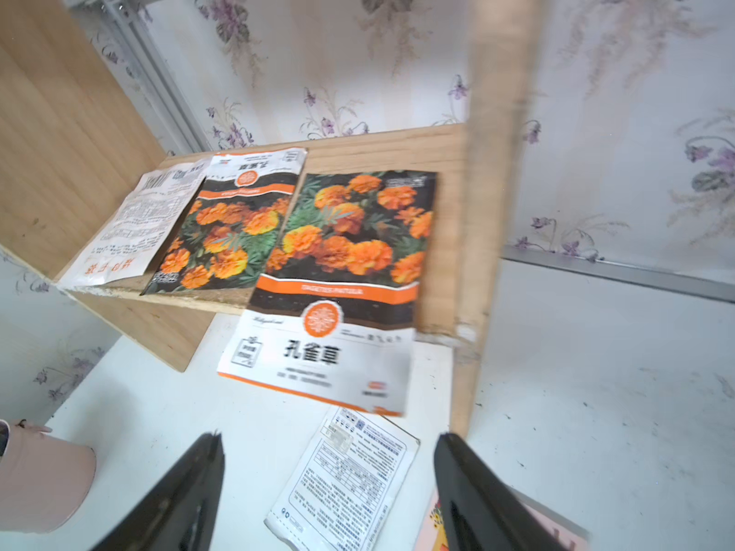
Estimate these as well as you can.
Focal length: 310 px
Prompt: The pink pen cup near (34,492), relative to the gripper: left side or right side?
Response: Left.

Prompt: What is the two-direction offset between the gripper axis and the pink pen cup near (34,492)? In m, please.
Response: 0.320 m left, 0.264 m down.

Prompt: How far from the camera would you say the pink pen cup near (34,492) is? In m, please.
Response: 0.339 m.

